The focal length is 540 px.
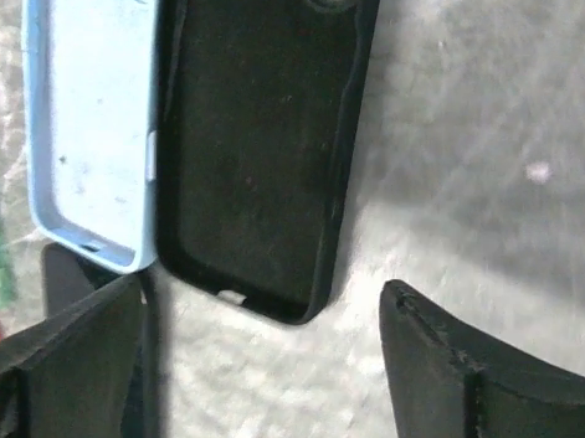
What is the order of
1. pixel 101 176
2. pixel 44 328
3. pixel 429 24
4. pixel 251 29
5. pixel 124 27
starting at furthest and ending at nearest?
pixel 101 176 > pixel 124 27 > pixel 251 29 > pixel 429 24 > pixel 44 328

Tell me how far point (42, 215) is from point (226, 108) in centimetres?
11.8

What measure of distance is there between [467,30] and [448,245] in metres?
0.062

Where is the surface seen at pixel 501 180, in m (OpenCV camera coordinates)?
(0.059, -0.011, 0.154)

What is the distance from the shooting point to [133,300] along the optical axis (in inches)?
5.58

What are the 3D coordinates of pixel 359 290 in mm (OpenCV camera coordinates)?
(23, 25, 185)

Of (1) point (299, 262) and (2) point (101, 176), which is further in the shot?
(2) point (101, 176)

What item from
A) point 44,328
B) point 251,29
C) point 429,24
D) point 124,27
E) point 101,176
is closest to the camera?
point 44,328

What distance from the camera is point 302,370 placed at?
0.673 ft

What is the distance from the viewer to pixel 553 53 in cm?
14.0

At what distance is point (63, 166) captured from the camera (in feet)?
0.799

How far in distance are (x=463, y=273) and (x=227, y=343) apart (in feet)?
0.337

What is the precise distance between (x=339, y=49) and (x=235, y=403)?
0.492ft

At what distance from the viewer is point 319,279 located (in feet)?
0.602

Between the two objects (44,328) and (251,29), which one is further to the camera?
(251,29)

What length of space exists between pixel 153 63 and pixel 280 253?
0.082m

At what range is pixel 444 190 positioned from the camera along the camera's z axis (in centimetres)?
16.3

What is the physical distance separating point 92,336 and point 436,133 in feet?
0.359

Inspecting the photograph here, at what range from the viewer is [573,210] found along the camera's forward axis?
5.76 inches

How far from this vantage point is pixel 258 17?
176 mm

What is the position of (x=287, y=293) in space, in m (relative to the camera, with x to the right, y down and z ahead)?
(-0.002, 0.027, 0.196)

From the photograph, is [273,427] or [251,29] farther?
[273,427]

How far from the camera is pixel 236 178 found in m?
0.196
